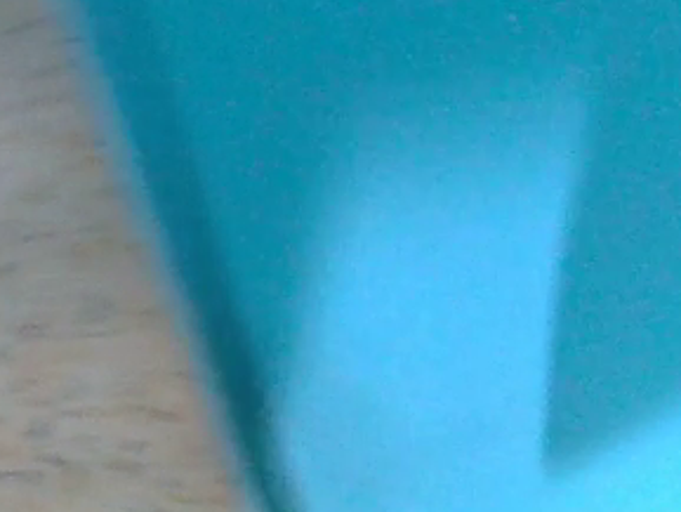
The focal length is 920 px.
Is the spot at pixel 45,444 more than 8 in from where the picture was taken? no
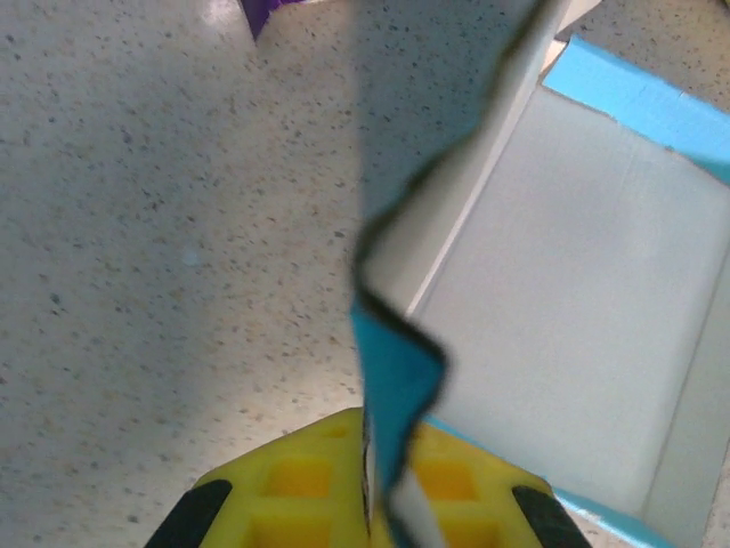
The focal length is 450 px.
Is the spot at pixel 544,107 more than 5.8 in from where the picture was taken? yes
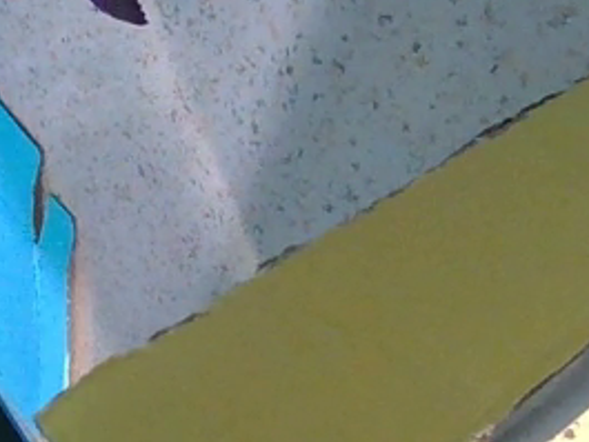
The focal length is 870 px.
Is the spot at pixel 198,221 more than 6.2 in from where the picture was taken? yes
